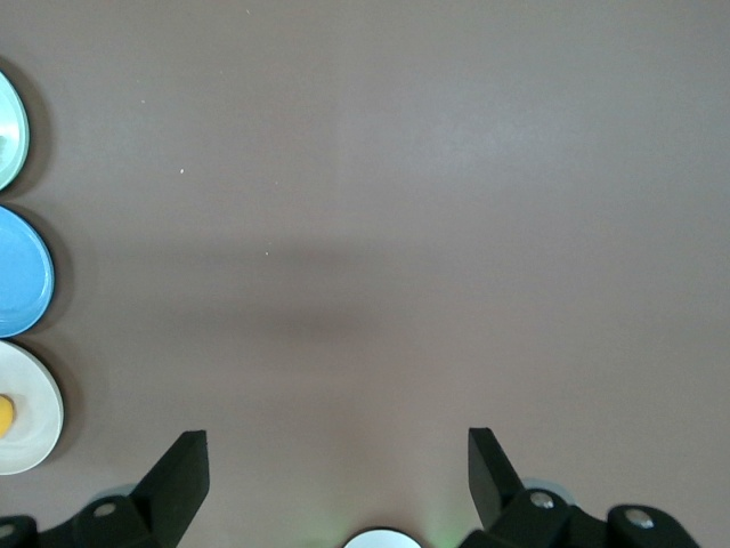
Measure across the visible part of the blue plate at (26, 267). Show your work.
True size ≈ 15.7 cm
Edge pixels: (26, 223), (26, 329)
Size in the image = 329 - 223 = 106 px
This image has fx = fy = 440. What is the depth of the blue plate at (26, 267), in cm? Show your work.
Distance from the camera = focal length * true size / size in the image = 440 * 15.7 / 106 = 65.2 cm
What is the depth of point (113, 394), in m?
0.683
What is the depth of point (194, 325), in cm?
64.8
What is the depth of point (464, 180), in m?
0.577
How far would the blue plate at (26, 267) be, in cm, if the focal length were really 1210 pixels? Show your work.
Distance from the camera = focal length * true size / size in the image = 1210 * 15.7 / 106 = 179.2 cm
